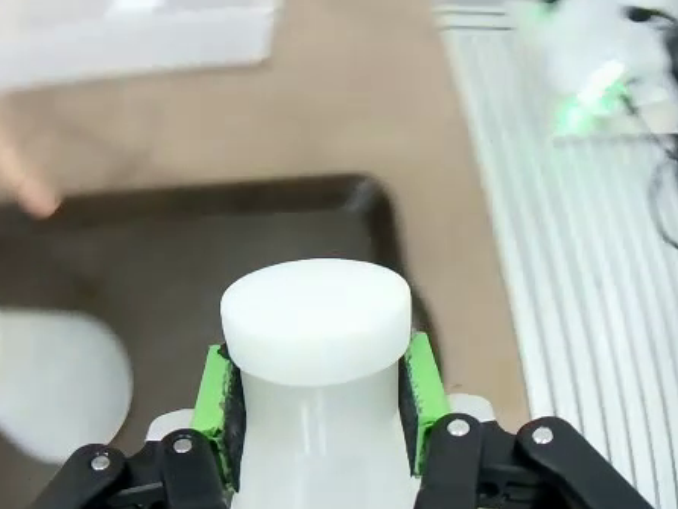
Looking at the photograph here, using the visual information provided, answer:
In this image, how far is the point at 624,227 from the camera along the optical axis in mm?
629

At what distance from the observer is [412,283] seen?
386 mm

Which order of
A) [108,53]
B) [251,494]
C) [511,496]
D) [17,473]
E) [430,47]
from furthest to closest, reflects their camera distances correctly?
[430,47] → [108,53] → [17,473] → [251,494] → [511,496]

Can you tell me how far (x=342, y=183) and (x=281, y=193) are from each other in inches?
1.86

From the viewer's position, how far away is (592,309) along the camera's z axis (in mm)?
581

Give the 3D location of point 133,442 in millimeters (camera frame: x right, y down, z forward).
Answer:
(-138, 131, 344)

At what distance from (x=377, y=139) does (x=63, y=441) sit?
0.335m

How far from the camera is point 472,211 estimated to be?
1.459ft

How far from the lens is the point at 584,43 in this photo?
67.2cm

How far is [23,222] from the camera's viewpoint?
390 millimetres

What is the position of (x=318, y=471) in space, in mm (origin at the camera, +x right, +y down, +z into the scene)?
(-4, 52, 126)

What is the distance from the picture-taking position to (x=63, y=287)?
37.8 centimetres

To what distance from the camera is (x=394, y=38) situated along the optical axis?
1.651 feet

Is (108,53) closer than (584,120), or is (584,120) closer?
(108,53)

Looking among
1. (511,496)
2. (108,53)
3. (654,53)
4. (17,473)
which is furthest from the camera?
(654,53)

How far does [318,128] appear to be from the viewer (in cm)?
45.6

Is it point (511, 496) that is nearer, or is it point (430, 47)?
point (511, 496)

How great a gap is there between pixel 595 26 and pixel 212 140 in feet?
1.770

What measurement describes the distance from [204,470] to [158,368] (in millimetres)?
292

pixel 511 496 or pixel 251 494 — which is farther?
pixel 251 494

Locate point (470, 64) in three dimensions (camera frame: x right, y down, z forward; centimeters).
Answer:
(18.7, -26.2, 72.6)

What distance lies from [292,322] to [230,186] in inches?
11.88

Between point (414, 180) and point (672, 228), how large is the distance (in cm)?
42.4
